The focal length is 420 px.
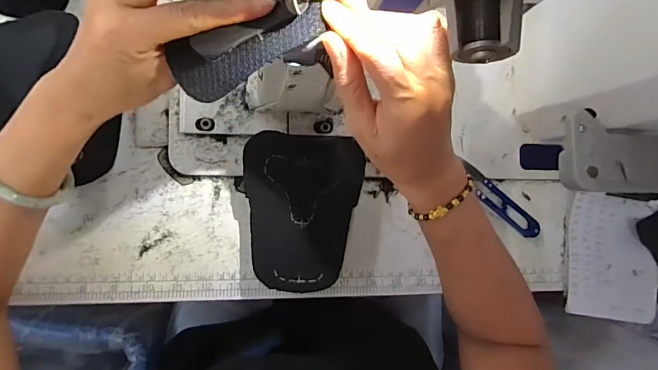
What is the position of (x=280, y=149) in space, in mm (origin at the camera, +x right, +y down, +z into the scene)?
(-42, -30, 362)

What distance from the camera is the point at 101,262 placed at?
37.4 cm

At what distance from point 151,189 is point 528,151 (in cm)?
38.0

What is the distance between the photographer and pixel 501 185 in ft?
1.448

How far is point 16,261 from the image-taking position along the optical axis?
313 mm

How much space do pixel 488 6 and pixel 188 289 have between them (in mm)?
349

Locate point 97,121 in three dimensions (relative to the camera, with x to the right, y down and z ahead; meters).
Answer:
(-0.149, -0.041, 0.271)

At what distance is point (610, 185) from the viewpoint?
1.147ft

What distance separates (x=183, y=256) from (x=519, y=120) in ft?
1.197

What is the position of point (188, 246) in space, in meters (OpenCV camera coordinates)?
(-0.130, 0.057, 0.388)

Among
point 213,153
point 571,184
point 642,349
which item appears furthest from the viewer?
point 642,349

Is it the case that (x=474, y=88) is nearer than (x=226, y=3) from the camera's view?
No

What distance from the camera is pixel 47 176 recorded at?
0.281 metres

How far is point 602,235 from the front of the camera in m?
0.436

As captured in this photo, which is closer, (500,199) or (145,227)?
(145,227)

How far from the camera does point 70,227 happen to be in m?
0.376

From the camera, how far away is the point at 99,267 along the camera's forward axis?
0.372m

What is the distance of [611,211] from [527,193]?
90mm

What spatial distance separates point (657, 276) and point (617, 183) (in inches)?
6.51

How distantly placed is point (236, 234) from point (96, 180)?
13.6 cm

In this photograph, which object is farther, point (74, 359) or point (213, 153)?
point (74, 359)

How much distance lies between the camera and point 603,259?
431 mm

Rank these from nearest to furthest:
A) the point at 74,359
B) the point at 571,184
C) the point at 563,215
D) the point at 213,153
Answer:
the point at 571,184 < the point at 213,153 < the point at 563,215 < the point at 74,359
